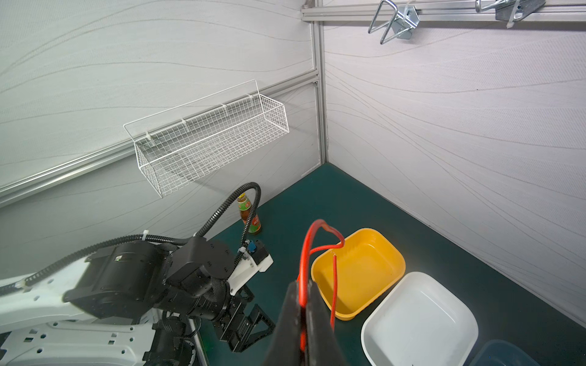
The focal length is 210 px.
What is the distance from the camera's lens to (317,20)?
68.4cm

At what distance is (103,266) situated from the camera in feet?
0.903

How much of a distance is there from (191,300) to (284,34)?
0.710 m

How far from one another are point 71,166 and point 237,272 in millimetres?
445

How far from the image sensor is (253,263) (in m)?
0.388

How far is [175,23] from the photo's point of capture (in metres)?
0.487

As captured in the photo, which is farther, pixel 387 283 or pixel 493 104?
pixel 387 283

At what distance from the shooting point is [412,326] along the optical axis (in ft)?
1.654

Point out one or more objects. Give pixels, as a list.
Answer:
- red cable (305, 253)

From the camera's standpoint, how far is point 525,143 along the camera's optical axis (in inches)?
16.76

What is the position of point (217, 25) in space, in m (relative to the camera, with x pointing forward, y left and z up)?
(0.540, 0.227, 0.373)

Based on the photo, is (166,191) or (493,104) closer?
(493,104)

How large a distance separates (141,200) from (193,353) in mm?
408

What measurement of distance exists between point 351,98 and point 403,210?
0.432 m

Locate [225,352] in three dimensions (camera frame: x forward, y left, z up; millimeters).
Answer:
(513, 196, -412)

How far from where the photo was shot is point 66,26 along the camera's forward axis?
0.392m

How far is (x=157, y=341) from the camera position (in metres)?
0.414

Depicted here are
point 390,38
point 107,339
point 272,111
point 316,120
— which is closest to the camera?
point 107,339
